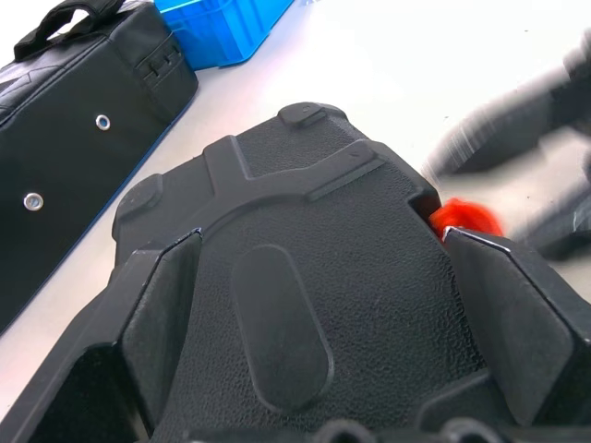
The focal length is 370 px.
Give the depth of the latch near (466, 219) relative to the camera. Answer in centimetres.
11.2 centimetres

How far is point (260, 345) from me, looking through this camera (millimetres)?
112 millimetres

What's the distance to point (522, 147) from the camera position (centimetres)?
13.8 centimetres

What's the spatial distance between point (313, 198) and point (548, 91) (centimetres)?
9.7 centimetres

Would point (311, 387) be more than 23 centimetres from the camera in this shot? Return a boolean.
False

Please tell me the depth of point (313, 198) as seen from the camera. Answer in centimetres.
14.4 centimetres

